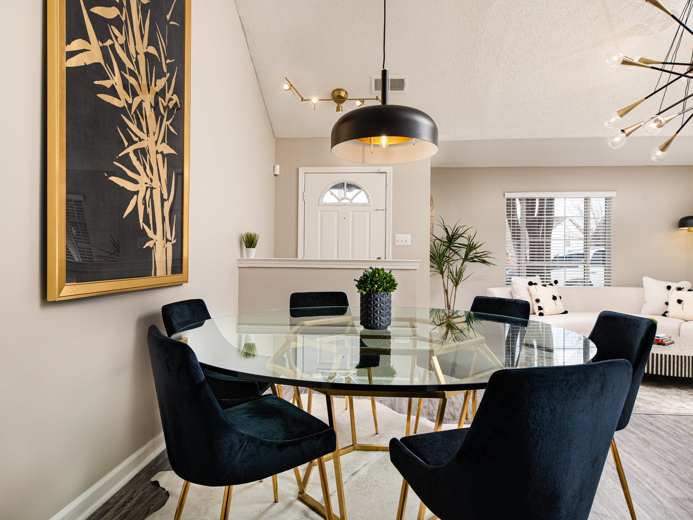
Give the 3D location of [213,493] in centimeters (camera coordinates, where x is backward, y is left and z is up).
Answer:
(-172, 57, -102)

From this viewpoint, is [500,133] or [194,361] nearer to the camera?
[194,361]

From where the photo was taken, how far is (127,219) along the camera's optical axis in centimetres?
176

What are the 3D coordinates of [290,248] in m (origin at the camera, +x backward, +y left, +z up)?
(-4.54, 0.64, 0.13)

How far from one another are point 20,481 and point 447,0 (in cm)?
382

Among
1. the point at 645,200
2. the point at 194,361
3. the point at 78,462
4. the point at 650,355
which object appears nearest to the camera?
the point at 194,361

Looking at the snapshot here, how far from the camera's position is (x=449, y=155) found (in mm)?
4991

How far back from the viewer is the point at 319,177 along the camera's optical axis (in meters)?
4.49

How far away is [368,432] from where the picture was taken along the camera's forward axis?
233 cm

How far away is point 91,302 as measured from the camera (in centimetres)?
159

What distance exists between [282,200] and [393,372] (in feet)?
12.0

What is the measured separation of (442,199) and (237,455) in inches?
198

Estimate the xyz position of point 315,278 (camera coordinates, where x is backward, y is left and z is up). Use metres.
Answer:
(-3.27, 0.26, -0.15)

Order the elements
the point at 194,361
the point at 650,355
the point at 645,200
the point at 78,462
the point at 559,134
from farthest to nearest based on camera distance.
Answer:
1. the point at 645,200
2. the point at 559,134
3. the point at 650,355
4. the point at 78,462
5. the point at 194,361

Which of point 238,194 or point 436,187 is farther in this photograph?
point 436,187

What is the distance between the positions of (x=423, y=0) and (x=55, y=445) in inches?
143

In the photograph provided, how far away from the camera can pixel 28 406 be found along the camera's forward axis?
51.2 inches

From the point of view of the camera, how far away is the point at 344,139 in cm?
172

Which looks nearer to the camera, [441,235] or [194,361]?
[194,361]

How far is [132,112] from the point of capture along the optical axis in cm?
181

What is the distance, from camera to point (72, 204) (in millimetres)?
1435

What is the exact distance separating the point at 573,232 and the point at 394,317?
14.3 ft

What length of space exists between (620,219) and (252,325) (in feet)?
18.0
